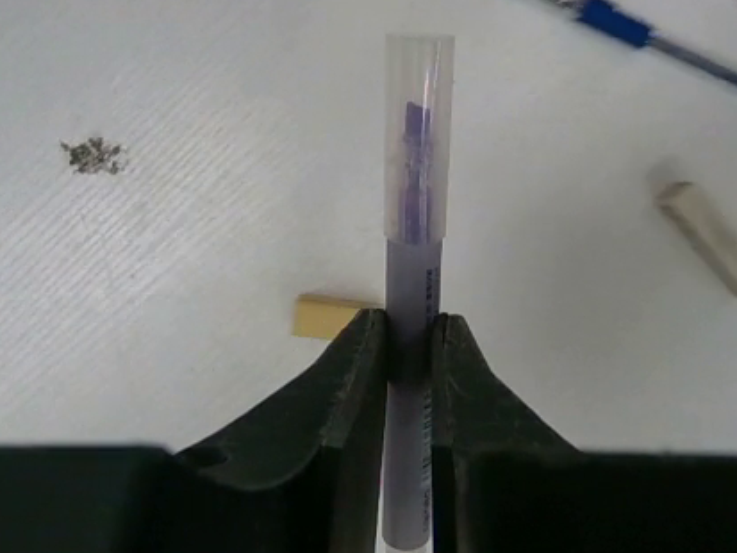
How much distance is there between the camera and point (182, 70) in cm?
26.3

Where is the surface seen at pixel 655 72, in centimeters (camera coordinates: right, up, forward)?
(11.3, 8.1, 26.2)

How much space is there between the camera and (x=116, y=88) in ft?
0.87

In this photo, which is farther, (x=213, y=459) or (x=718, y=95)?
(x=718, y=95)

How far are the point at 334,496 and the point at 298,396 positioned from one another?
0.073 feet

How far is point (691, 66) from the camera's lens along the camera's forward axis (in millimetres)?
261

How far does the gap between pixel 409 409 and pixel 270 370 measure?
5.47 inches

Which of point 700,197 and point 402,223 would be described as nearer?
point 402,223

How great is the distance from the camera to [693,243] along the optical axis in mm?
264

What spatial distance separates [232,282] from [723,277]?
192 millimetres

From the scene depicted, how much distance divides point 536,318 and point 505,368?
2.3cm

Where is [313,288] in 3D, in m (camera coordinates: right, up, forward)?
(-0.021, -0.004, 0.272)

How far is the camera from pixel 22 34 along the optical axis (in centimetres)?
26.2

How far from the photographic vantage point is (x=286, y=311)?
0.27 m

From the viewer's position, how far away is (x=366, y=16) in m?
0.26

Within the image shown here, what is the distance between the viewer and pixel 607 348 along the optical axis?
275 millimetres

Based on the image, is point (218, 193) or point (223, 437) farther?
point (218, 193)
